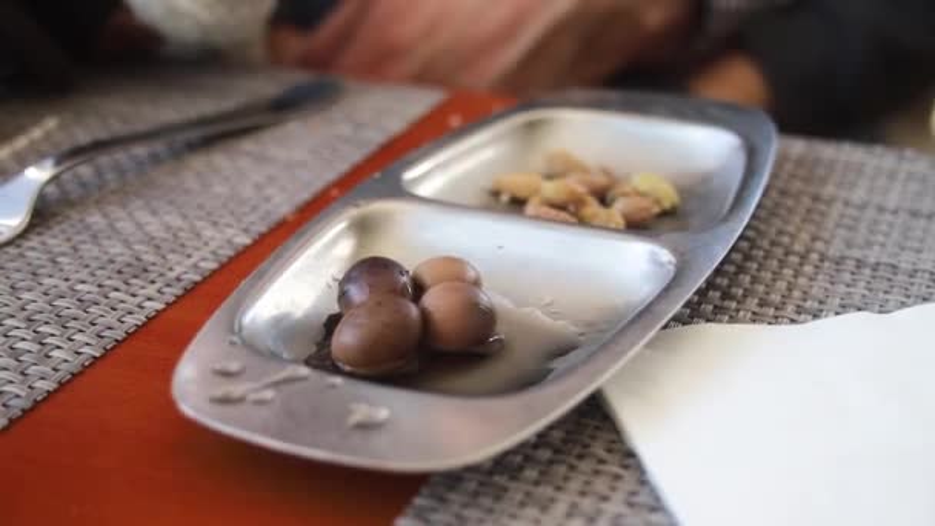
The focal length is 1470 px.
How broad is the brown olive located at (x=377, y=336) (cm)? 2.1
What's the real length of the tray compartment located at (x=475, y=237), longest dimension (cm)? 10.0
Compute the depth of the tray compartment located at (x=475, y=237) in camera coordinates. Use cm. 36.5
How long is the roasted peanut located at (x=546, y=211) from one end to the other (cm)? 1.4
